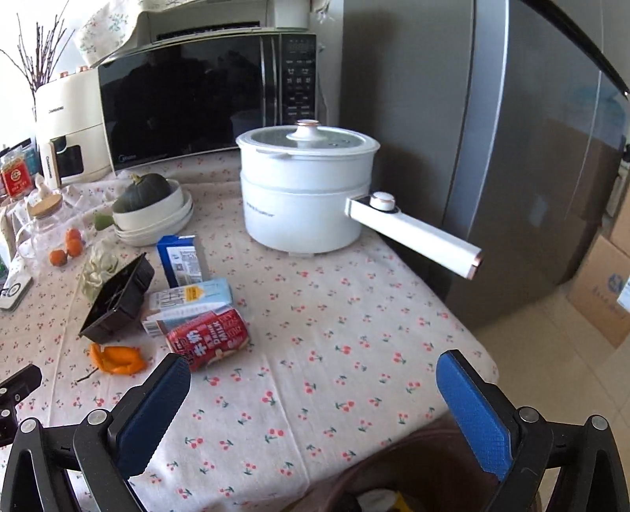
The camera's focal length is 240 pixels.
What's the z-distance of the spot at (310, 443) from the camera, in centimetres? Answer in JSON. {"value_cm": 22}
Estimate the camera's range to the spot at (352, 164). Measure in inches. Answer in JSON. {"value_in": 15}
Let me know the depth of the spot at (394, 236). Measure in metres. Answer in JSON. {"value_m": 0.39}
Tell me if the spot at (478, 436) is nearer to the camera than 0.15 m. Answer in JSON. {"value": true}
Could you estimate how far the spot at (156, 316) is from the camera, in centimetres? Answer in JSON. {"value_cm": 30}
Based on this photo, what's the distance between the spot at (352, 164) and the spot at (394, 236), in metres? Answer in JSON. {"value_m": 0.12}
